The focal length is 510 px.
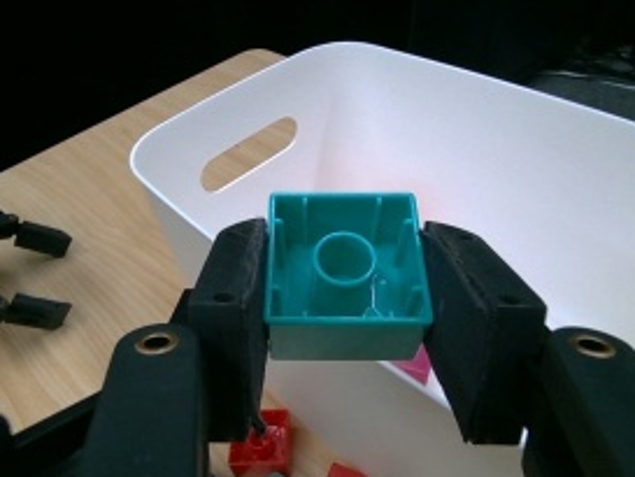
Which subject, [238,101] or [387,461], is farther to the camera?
[238,101]

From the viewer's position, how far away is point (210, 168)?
0.500 metres

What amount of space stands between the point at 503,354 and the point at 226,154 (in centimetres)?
46.7

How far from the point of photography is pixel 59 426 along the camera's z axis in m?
0.064

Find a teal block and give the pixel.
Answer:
(345,273)

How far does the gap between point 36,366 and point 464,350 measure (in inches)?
14.01

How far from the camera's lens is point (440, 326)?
9.2cm

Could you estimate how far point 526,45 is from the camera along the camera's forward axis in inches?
66.28

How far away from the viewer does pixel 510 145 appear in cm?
29.5

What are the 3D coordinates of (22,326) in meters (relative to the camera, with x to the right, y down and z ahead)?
(-0.226, 0.068, 0.378)

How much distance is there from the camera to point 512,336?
0.074m

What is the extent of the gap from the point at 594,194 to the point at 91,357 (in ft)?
1.100

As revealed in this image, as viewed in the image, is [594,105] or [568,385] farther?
[594,105]

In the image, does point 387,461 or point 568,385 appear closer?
point 568,385

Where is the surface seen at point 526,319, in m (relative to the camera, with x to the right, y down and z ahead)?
(0.030, 0.012, 0.073)

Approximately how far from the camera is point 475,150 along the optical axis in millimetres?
314

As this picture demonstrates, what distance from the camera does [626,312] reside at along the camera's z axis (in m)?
0.289

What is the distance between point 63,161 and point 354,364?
0.476 metres
